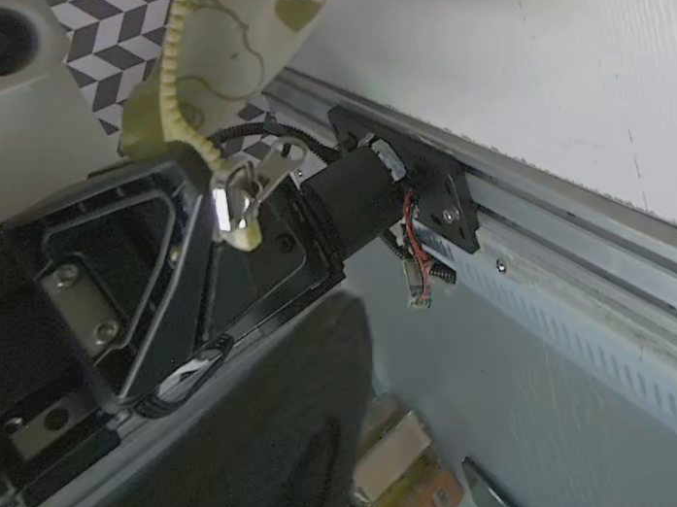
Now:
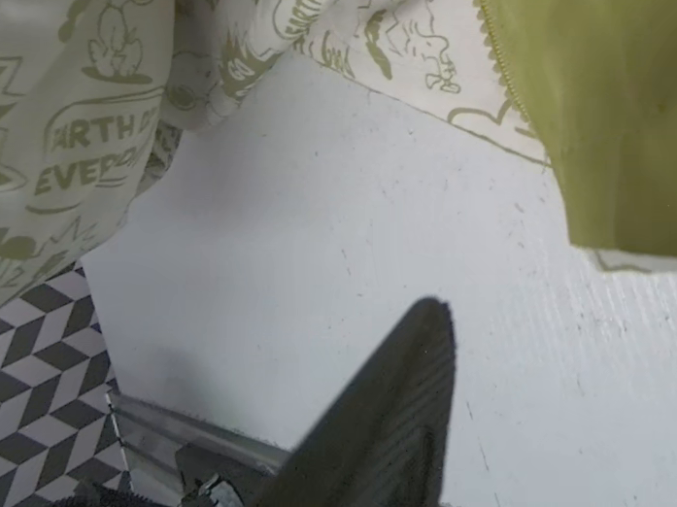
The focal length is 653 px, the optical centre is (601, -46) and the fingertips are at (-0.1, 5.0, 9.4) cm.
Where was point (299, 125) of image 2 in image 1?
out of view
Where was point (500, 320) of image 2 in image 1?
[672, 82]
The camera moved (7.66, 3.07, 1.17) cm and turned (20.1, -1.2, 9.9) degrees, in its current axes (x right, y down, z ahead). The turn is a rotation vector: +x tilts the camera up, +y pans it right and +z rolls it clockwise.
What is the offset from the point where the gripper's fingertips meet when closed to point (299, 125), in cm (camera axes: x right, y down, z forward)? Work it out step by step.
In image 1: out of view, so can't triangulate
Depth ≈ 29.3 cm
Right of the camera ≈ -13.7 cm
Down from the camera ≈ 7.2 cm
From the fingertips = (right, down, depth) - fingertips = (-13.7, 7.2, 29.3) - (-0.1, 5.0, 9.4) = (-13.6, 2.2, 19.9) cm
Between the fingers? no
